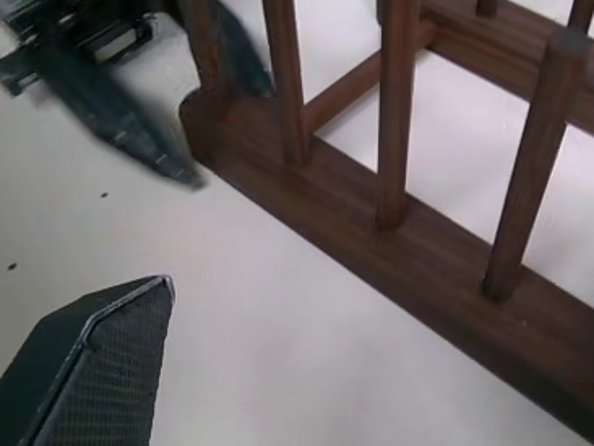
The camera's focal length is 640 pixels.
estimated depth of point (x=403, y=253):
19.6 cm.
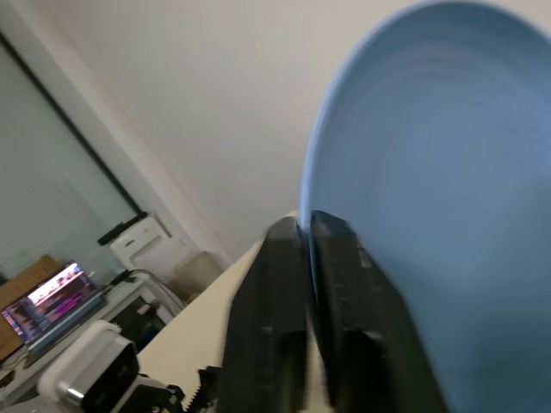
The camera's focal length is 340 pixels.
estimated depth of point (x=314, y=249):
8.1 cm.
